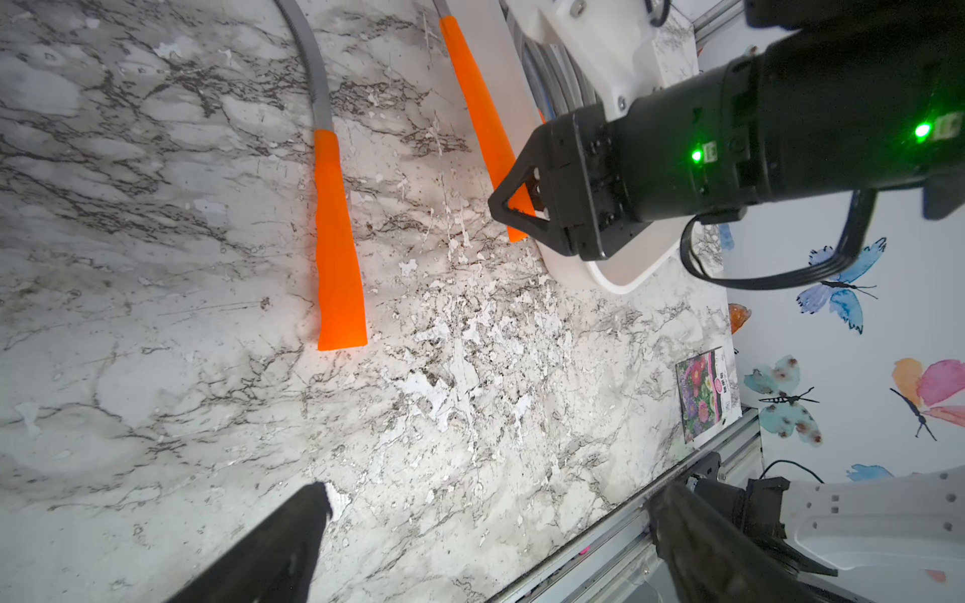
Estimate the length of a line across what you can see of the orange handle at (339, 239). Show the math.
Real size ≈ 14.0 cm
Edge pixels: (337, 138), (343, 347)
Size in pixels = sqrt((343 - 337)^2 + (347 - 138)^2) = 209 px
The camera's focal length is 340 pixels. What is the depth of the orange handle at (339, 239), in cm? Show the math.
Depth = focal length * real size / size in pixels = 340 * 14.0 / 209 = 22.8 cm
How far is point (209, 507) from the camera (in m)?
0.193
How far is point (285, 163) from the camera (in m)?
0.230
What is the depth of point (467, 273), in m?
0.307
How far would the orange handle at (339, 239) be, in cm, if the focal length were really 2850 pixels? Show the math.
Depth = focal length * real size / size in pixels = 2850 * 14.0 / 209 = 190.9 cm
